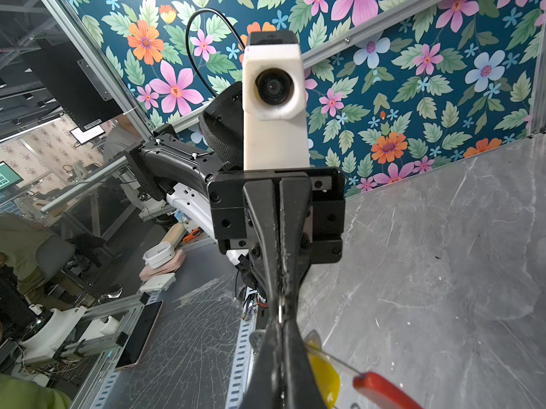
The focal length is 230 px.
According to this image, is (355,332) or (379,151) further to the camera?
(379,151)

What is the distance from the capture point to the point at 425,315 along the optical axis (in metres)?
0.394

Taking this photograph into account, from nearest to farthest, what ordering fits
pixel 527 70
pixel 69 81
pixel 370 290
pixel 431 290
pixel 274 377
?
pixel 274 377, pixel 431 290, pixel 370 290, pixel 527 70, pixel 69 81

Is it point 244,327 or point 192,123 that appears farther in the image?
point 192,123

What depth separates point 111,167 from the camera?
2.512 ft

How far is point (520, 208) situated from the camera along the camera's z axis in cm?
44.8

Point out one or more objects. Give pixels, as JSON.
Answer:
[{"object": "yellow key", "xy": [323, 375]}, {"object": "red sleeve", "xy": [384, 389]}]

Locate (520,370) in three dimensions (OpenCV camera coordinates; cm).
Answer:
(33.0, 20.9, 29.9)

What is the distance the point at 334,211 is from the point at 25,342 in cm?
104.3

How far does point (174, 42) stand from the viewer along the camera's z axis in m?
0.573

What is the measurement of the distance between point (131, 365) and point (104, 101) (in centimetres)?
71.6

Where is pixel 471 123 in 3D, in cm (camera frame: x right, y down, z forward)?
(56.4, -21.6, 62.4)

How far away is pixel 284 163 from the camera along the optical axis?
170 mm

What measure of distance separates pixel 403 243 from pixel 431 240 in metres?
0.055

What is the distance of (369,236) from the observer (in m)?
0.570

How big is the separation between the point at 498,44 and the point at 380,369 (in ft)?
2.388

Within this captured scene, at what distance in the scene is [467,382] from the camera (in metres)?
0.315

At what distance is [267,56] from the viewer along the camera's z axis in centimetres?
11.4
